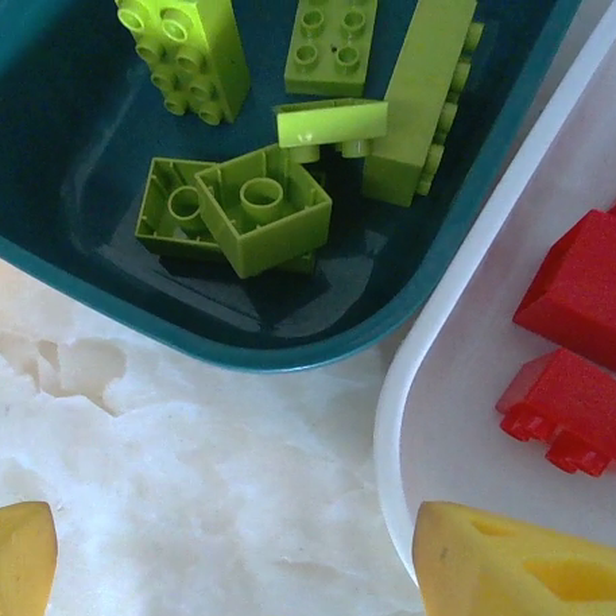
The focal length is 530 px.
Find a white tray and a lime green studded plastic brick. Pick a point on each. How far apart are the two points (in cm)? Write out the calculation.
White tray: pixel (442, 450), depth ~ 17.8 cm
Lime green studded plastic brick: pixel (188, 39), depth ~ 17.4 cm
Offset across the image ~ 16.1 cm
Depth offset = 17.8 - 17.4 = 0.4 cm
Straight-line distance = sqrt(offset across the image**2 + depth offset**2) = sqrt(16.1**2 + 0.4**2) = 16.1 cm
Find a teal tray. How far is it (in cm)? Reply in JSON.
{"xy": [50, 124], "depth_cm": 20.4}
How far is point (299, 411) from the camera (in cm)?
19.2
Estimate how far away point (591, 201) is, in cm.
18.5
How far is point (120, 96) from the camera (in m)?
0.226
